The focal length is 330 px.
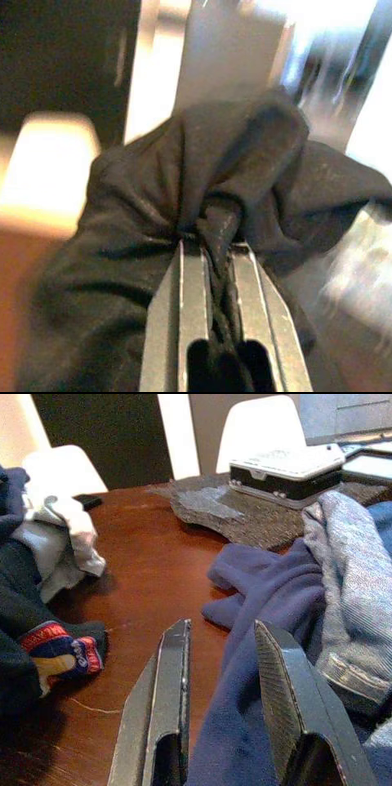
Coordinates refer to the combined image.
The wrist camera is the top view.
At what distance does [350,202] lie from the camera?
124mm

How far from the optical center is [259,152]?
0.374ft

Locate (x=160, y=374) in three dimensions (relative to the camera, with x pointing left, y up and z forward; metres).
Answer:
(0.007, -0.034, 0.064)

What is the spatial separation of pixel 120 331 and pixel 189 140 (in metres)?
0.06

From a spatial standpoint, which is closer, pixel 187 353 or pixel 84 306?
pixel 187 353

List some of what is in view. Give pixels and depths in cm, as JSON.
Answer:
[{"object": "black garment", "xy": [195, 188], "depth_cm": 10.4}]

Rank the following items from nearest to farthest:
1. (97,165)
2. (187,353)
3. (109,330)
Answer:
1. (187,353)
2. (109,330)
3. (97,165)

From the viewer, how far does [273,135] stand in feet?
0.38

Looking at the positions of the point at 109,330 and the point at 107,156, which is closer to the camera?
the point at 109,330

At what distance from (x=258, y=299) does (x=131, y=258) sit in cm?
5.0

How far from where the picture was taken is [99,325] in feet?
0.31

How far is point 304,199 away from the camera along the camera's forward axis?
12.0 centimetres

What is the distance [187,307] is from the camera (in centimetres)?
7.4

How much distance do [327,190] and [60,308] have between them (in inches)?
3.89

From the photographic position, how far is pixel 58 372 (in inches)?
3.49

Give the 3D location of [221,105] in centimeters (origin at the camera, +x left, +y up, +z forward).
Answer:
(-0.9, 3.3, 12.3)

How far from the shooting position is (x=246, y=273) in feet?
0.28

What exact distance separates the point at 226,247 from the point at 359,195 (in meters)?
0.06
